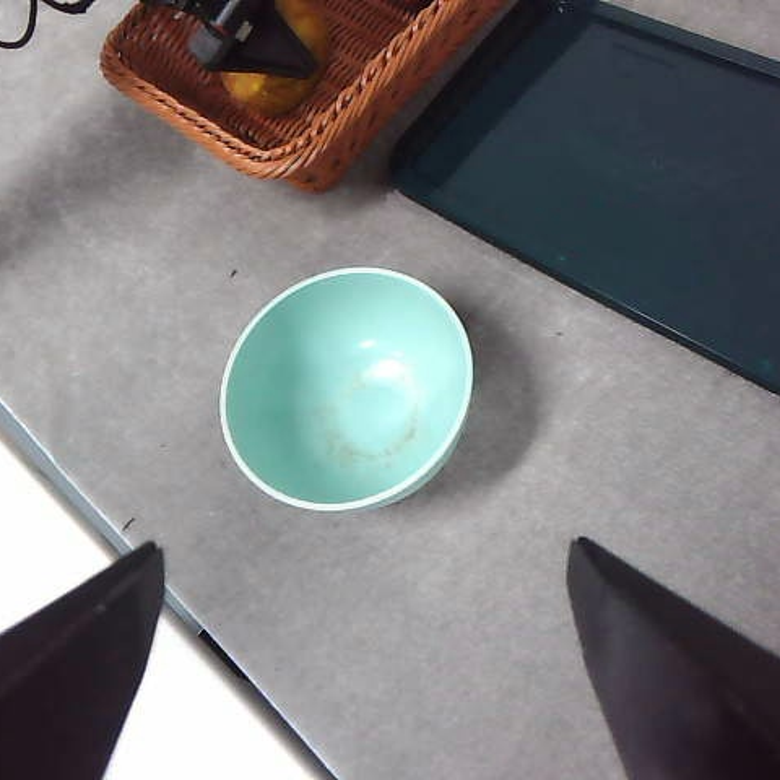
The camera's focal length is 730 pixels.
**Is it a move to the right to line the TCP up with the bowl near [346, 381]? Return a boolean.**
False

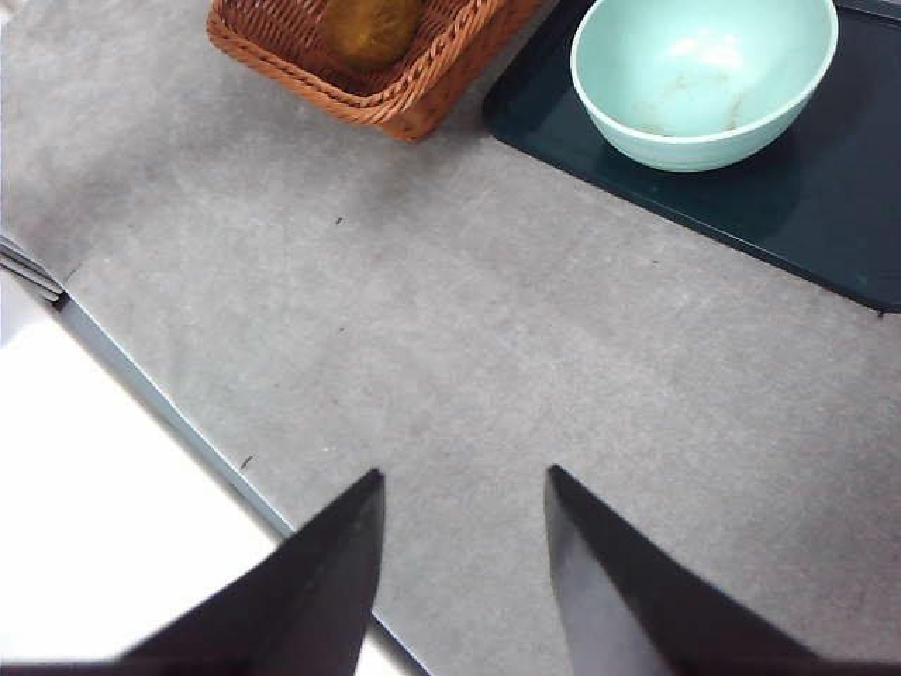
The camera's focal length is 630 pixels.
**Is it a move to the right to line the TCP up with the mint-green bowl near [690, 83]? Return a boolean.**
True

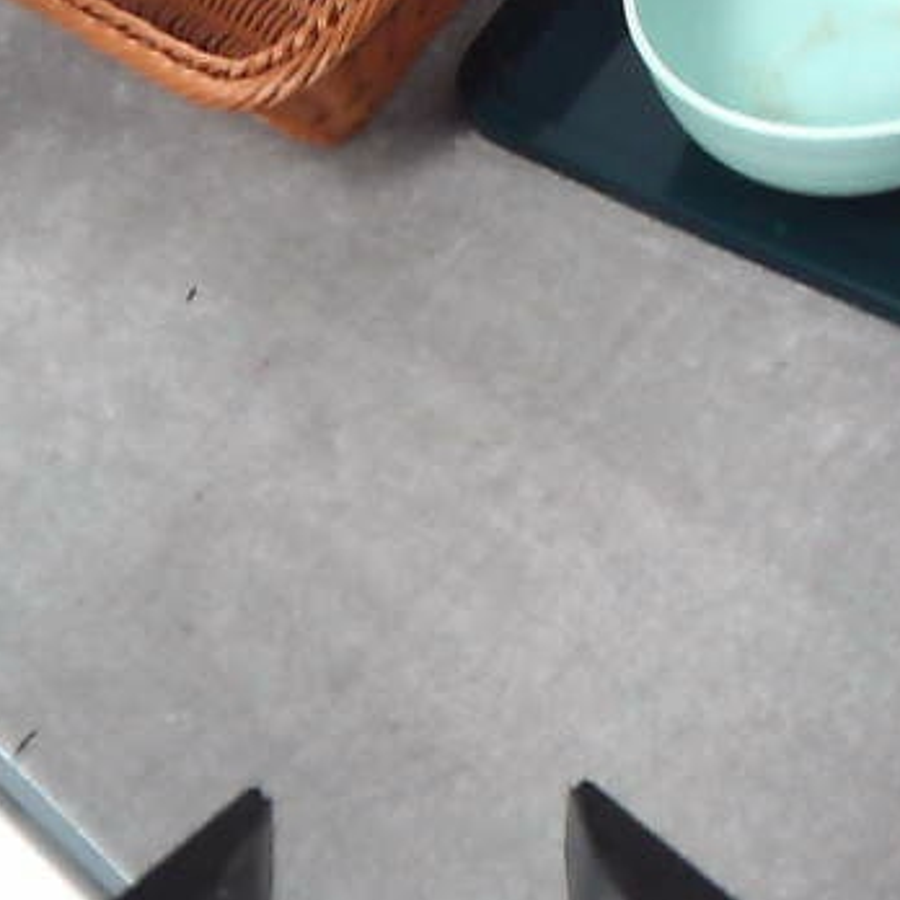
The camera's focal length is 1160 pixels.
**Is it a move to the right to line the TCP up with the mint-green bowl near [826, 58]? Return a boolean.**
True

